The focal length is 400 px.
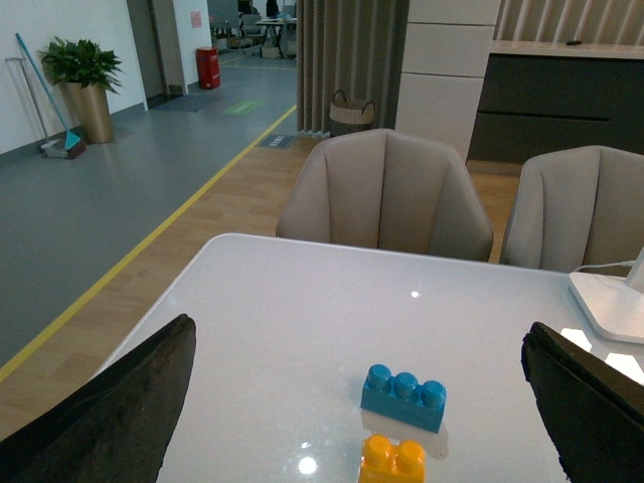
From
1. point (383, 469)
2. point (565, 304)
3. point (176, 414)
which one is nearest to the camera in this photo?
point (176, 414)

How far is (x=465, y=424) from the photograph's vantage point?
18.55 inches

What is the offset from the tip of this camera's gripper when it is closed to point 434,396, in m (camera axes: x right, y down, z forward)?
(0.114, 0.142, 0.334)

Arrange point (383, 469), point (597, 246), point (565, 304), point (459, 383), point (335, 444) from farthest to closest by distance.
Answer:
point (597, 246)
point (565, 304)
point (459, 383)
point (335, 444)
point (383, 469)

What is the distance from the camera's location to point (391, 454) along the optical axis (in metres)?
0.382

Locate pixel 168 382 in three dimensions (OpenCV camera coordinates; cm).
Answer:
(-3.2, 2.9, 8.4)

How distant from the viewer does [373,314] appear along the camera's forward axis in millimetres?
655

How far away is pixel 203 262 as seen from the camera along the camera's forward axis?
78.5 cm

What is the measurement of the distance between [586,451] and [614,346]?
65.8 cm

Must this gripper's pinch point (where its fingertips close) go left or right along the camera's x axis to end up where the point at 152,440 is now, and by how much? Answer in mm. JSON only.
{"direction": "left", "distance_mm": 43}

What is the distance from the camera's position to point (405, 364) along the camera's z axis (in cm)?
55.4

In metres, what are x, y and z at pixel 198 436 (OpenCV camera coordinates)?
(-0.140, 0.217, 0.458)

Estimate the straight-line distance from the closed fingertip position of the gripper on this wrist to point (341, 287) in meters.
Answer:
0.627

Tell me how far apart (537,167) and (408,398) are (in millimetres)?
581

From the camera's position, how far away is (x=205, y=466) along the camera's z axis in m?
0.426

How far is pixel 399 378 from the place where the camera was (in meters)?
0.453

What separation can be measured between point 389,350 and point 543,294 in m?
0.335

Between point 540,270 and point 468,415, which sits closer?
point 468,415

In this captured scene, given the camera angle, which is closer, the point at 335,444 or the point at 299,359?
the point at 335,444

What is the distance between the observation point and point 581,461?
7.8cm

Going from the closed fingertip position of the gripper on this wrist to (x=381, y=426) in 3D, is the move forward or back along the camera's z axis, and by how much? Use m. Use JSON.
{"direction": "forward", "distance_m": 0.368}

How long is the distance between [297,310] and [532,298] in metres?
0.413

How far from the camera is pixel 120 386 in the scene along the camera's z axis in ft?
0.234

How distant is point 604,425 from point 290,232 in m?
0.819

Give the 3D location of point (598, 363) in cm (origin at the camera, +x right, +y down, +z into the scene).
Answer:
(5.7, 2.4, 8.1)

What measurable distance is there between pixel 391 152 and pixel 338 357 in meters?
0.463

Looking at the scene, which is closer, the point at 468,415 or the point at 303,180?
the point at 468,415
